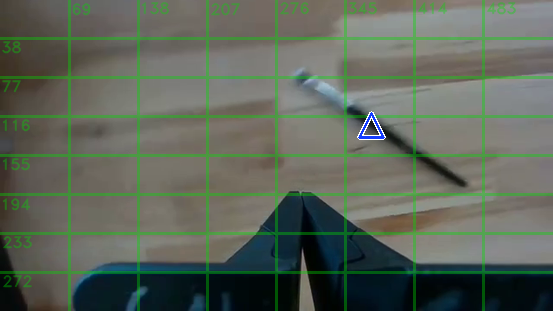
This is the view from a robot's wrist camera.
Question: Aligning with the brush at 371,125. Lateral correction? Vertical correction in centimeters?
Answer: Right: 4.9 cm, up: 1.4 cm

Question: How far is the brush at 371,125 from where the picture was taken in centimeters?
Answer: 17.9 cm

